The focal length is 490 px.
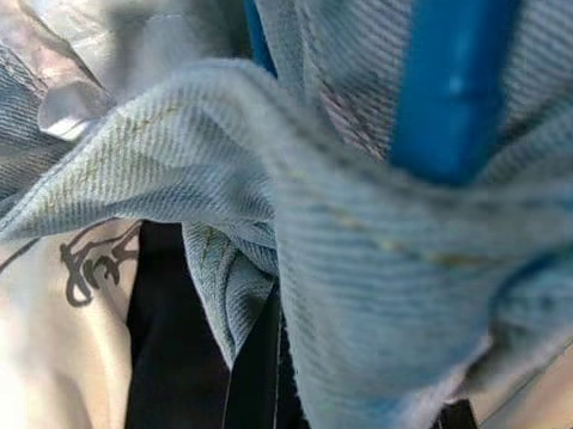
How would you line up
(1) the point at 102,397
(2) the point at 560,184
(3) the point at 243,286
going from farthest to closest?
(1) the point at 102,397, (3) the point at 243,286, (2) the point at 560,184

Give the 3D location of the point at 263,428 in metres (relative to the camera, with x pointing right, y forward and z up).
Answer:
(-0.003, 0.064, -0.028)

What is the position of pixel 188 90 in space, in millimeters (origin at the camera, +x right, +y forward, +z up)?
(-12, 61, 16)

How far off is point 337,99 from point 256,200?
2.3 cm

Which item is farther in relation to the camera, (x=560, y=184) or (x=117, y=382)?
(x=117, y=382)

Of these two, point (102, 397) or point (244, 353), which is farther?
point (102, 397)

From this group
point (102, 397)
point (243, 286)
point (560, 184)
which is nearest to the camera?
point (560, 184)

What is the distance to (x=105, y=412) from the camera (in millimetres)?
284

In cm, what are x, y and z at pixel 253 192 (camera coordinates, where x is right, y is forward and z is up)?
(-0.5, 7.6, 0.3)

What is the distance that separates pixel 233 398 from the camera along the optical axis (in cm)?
7.0

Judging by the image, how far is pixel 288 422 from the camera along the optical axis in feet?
0.21

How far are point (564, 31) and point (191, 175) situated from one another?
0.174 ft

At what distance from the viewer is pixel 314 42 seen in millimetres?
62

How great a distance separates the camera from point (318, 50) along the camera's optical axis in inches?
2.44

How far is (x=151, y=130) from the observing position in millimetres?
66

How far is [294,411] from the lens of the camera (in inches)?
2.56

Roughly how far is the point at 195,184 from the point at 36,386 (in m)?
0.25

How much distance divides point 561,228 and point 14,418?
0.30 metres

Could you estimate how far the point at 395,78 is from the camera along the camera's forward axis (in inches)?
2.37

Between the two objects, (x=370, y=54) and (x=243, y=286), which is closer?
(x=370, y=54)

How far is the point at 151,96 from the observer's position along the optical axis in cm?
6.2

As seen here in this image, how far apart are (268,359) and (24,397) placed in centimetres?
26.0
